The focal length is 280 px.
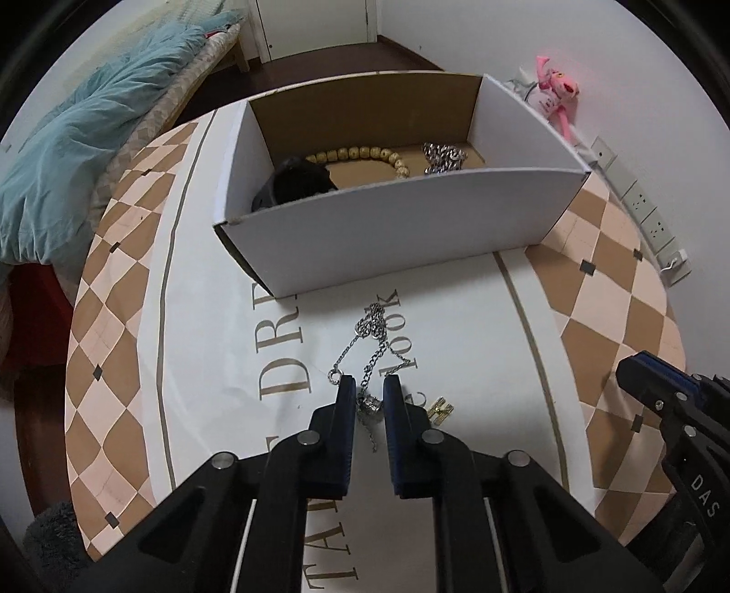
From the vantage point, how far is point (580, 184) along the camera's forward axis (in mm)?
107

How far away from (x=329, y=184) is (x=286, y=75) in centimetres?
181.1

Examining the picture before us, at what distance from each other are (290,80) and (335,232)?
1.76 m

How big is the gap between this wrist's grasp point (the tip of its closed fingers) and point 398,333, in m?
0.03

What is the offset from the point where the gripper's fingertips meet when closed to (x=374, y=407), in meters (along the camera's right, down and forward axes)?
(0.004, 0.013, 0.002)

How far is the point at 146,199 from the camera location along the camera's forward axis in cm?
20.7

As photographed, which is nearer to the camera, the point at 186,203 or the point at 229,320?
the point at 229,320

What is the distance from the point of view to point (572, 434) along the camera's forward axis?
0.12 metres

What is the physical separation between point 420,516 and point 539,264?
0.544ft

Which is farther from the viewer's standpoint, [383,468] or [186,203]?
[186,203]

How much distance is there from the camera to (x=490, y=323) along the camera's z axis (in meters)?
0.15

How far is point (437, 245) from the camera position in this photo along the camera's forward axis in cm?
14.2

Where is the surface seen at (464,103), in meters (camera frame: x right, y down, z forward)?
(0.077, -0.163, 0.167)

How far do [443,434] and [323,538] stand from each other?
93 millimetres

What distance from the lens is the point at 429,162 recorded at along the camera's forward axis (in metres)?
0.19

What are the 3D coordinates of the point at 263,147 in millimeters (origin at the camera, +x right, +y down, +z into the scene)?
(-73, -115, 163)

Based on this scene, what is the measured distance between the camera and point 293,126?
165 millimetres

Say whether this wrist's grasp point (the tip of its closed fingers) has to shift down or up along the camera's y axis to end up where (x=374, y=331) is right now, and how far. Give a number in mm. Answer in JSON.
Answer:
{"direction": "up", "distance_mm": 24}

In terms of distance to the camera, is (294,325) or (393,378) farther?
(294,325)

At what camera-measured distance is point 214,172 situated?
0.684 feet

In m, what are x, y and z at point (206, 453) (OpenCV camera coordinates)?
(-0.089, 0.080, 0.123)

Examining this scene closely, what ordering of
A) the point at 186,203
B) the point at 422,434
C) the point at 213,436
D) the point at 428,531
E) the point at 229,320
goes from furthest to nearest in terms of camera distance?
the point at 186,203
the point at 229,320
the point at 213,436
the point at 428,531
the point at 422,434

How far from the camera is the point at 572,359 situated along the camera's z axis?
134mm

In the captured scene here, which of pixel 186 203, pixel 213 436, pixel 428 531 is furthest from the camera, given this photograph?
pixel 186 203

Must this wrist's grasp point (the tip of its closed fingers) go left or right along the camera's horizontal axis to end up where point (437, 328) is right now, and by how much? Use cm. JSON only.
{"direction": "right", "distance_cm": 3.8}

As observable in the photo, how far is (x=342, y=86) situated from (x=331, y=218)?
0.12m

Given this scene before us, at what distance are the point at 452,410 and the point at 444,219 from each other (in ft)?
0.30
